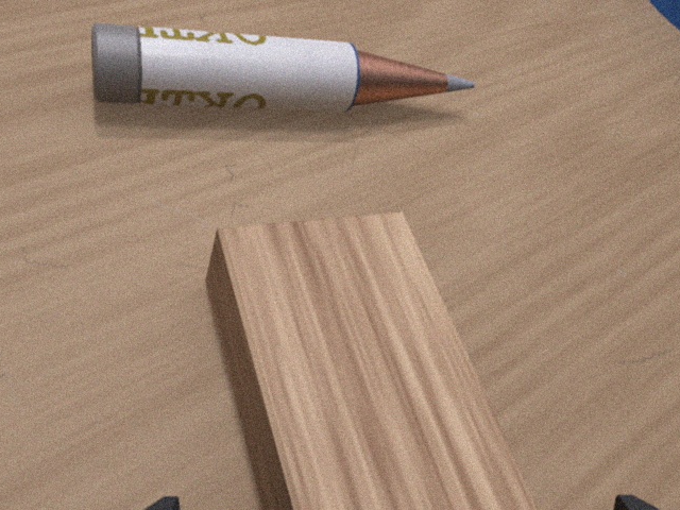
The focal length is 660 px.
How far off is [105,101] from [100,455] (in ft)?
0.288

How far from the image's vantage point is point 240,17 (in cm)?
20.5

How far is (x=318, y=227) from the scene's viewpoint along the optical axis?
0.446ft

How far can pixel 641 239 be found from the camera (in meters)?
0.197

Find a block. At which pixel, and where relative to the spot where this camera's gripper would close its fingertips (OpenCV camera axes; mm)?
[354, 372], offset (-7, -22, 6)

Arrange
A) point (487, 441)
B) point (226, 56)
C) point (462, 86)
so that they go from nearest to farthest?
point (487, 441) → point (226, 56) → point (462, 86)

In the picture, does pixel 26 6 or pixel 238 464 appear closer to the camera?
pixel 238 464

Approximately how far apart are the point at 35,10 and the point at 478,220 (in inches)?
5.34

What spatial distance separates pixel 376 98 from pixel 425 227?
41 millimetres

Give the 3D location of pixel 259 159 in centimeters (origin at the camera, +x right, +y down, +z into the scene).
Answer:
(-2.1, -2.5, 17.2)

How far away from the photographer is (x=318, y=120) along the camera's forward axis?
0.614ft

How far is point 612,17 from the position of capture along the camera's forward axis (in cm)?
27.5

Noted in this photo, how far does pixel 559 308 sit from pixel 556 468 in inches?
1.72

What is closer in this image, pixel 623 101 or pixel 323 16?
pixel 323 16

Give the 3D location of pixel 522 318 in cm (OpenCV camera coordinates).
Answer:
(4.6, 1.6, 16.6)

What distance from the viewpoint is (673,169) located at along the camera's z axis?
223mm

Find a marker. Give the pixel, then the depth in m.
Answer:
(249, 71), 0.167 m

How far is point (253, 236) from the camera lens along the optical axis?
0.130m

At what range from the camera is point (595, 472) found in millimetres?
146
